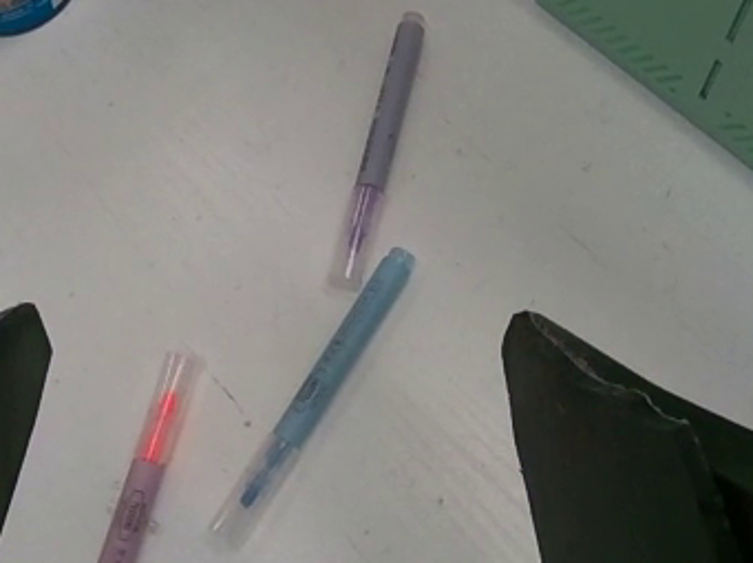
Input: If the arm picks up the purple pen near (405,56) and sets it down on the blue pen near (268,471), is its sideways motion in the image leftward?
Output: yes
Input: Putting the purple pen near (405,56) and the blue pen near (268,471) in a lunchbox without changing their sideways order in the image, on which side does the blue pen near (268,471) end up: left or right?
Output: left
